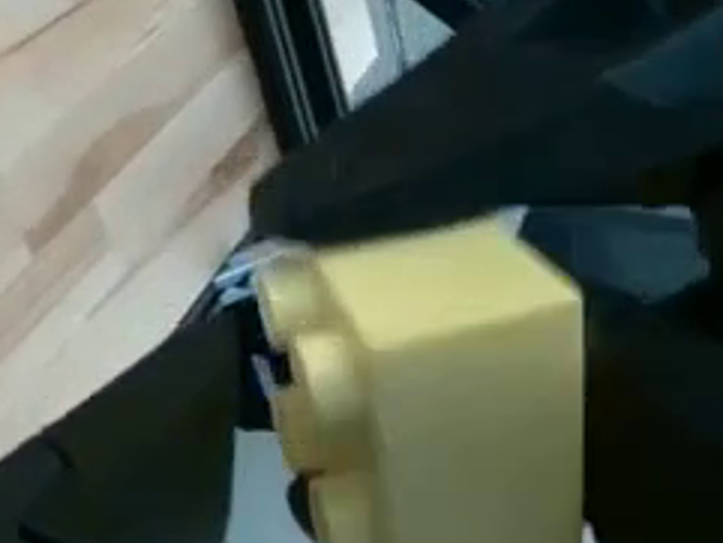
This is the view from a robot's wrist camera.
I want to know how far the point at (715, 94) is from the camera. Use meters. The camera is 0.107 m from the point at (715, 94).
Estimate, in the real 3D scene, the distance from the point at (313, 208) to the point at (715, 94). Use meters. The distance is about 0.047 m.
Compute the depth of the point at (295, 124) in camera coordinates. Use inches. It's 24.2 in away.
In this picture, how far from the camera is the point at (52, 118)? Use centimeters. Roughly 42.9 cm from the viewpoint.
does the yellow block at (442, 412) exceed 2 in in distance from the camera yes
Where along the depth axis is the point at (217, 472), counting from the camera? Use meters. Looks like 0.092 m.
